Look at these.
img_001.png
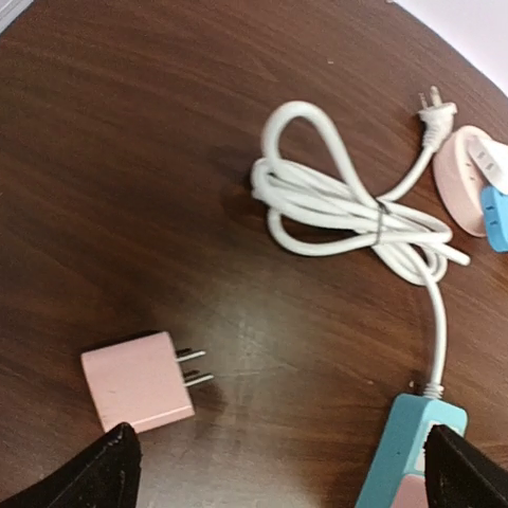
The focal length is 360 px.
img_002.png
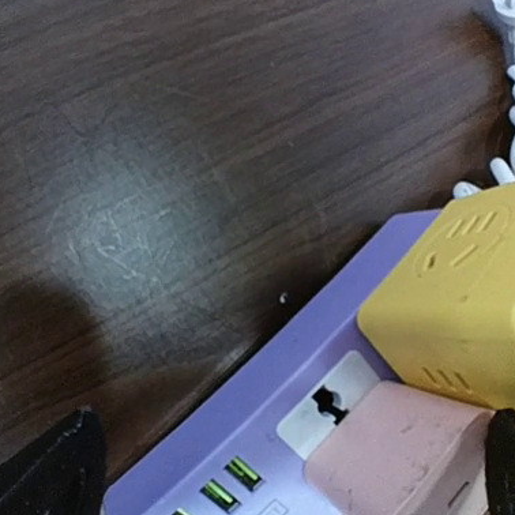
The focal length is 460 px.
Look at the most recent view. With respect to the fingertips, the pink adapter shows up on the right side of the frame.
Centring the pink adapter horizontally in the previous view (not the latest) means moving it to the right.
